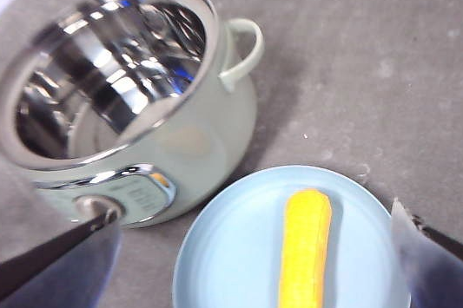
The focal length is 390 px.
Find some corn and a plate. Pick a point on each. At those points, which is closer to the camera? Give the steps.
Corn: pixel (304, 263), depth ≈ 31.5 cm
Plate: pixel (226, 272), depth ≈ 35.8 cm
Comparison: 31.5 < 35.8
Closer: corn
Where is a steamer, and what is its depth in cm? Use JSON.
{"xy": [192, 141], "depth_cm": 33.3}
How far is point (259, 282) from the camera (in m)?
0.345
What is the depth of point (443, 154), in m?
0.370
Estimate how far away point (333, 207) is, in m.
0.362
